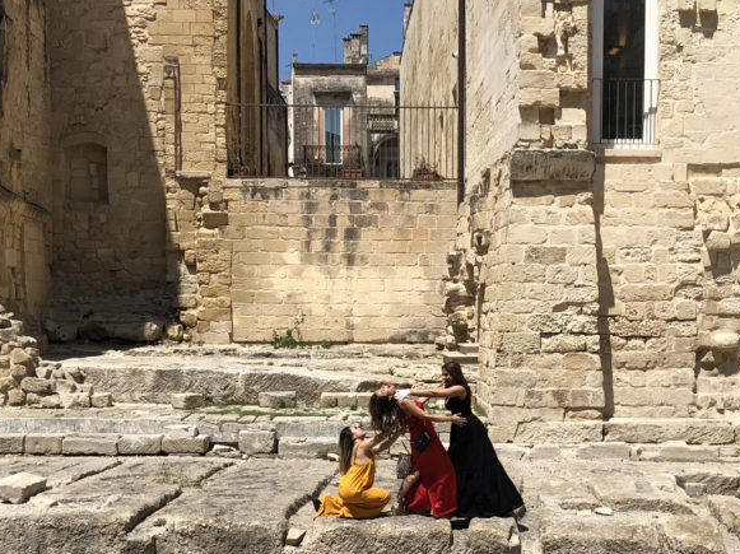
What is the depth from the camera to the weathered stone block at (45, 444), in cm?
1067.2
